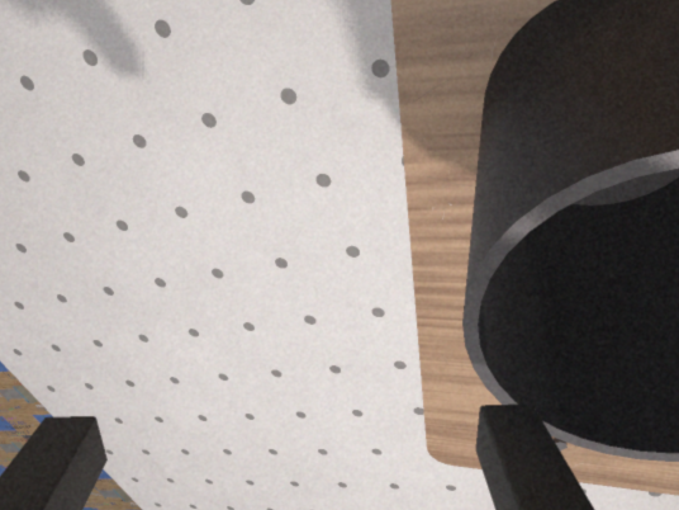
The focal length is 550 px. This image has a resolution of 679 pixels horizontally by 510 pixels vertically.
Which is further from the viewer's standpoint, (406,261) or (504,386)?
(406,261)

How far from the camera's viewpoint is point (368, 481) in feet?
1.16

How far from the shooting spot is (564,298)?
6.32 inches

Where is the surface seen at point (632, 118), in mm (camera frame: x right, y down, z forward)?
(49, -23, 94)

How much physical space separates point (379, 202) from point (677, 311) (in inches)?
4.42

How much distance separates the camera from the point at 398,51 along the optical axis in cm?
18.8

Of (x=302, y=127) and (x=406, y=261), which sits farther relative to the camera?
(x=406, y=261)

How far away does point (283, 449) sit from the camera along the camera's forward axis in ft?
1.17

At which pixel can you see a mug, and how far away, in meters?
(622, 255), 0.175 meters

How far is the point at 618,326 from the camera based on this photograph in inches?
5.99

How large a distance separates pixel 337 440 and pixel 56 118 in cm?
23.1

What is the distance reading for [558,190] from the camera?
3.57 inches

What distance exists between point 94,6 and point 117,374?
22.7 cm

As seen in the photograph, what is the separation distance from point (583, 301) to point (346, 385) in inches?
6.50

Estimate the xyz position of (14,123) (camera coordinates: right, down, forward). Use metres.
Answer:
(-0.145, -0.058, 0.245)

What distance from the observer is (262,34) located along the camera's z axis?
19.6 centimetres

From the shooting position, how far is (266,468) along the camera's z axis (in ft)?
1.23
